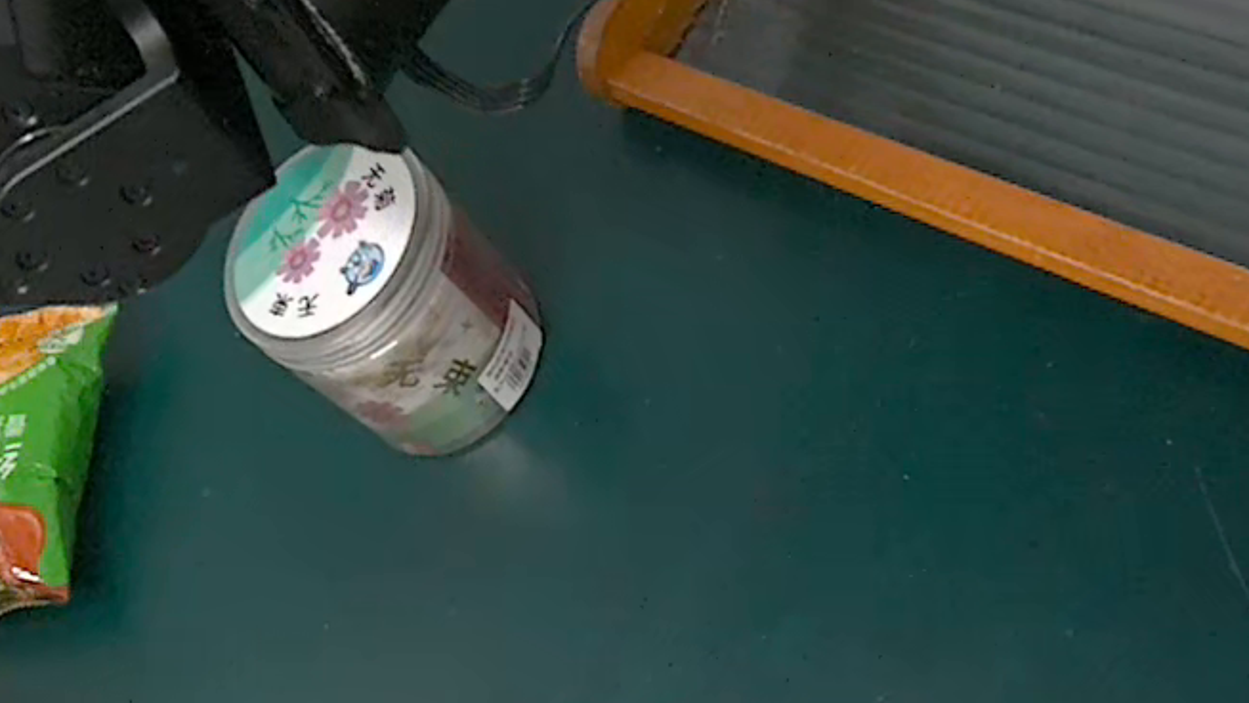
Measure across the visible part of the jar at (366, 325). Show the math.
Actual size ≈ 7.7 cm
Edges: (318, 390), (456, 207)
Apparent size = sqrt((456 - 318)^2 + (390 - 207)^2) = 229 px
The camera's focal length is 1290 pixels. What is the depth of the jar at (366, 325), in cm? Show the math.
Distance from the camera = focal length * actual size / apparent size = 1290 * 7.7 / 229 = 43.4 cm
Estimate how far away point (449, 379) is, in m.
0.47
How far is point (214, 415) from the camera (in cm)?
56.6
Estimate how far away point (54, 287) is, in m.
0.29
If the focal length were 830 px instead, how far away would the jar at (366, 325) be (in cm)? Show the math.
Distance from the camera = focal length * actual size / apparent size = 830 * 7.7 / 229 = 27.9 cm
